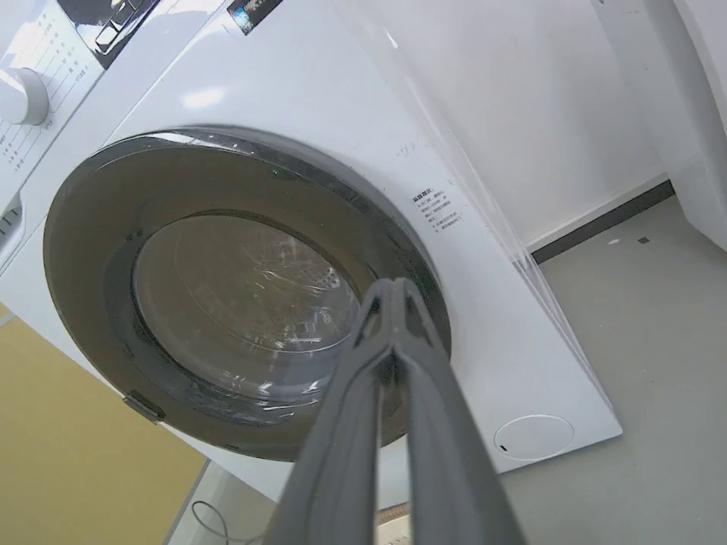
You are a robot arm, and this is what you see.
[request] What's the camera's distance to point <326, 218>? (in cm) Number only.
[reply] 35.4
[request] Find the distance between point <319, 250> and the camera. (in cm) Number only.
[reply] 38.4
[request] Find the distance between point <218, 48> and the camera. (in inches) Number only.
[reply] 12.8
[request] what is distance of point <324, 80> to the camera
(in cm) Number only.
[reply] 32.1
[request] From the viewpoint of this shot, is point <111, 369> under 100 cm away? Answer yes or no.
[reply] Yes
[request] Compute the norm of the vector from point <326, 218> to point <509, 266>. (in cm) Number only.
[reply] 20.0
